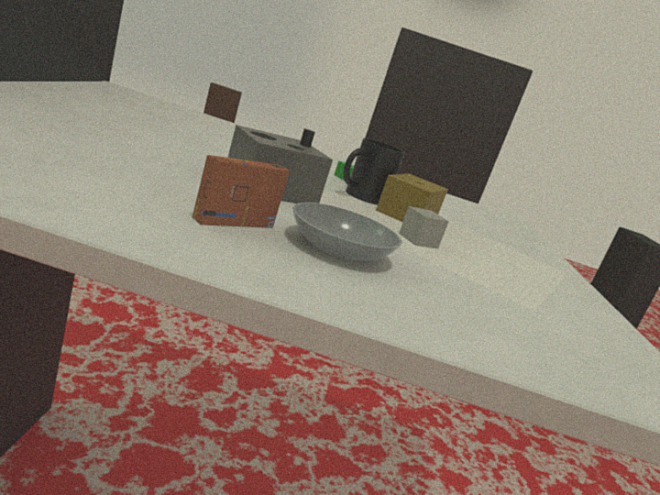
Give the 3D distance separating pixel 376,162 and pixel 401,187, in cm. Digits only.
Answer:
6.5
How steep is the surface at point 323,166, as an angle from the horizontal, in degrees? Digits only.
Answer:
90
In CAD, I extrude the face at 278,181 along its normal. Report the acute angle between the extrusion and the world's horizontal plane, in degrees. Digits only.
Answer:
0
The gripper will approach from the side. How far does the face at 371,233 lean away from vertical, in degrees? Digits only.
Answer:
39
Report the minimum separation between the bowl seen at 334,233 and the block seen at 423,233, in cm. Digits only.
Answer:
8.9
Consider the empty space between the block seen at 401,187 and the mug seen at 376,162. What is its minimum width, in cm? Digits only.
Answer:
0.8
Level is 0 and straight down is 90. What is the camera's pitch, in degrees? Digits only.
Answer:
18
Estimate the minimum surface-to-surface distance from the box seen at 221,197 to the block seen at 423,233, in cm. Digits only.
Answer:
20.5
